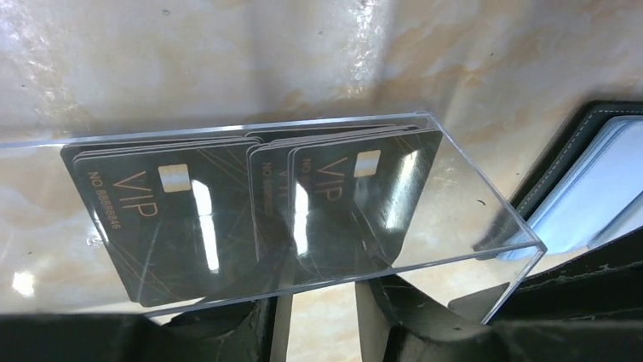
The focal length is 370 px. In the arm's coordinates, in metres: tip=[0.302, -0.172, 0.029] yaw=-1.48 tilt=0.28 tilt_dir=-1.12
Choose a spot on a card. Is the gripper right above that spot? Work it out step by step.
Card: at (163, 196)
Where the gripper would land: (311, 221)
Offset right in the picture ≈ -0.050 m
Offset up in the picture ≈ 0.040 m
Picture right, in the arm's axes = (cos(yaw), sin(yaw)) = (cos(-1.48), sin(-1.48)) = (0.091, -0.996)
Picture up, in the arm's axes = (-sin(yaw), cos(yaw)) = (0.996, 0.091)
Move = offset right · picture right + offset up · picture up = -0.050 · (0.091, -0.996) + 0.040 · (0.996, 0.091) = (0.035, 0.053) m
New position = tip + move = (0.302, -0.172) + (0.035, 0.053) = (0.337, -0.119) m
Length of the move = √(0.035² + 0.053²) = 0.064 m
Lined up (within 0.02 m)? 0.064 ≥ 0.02, so no
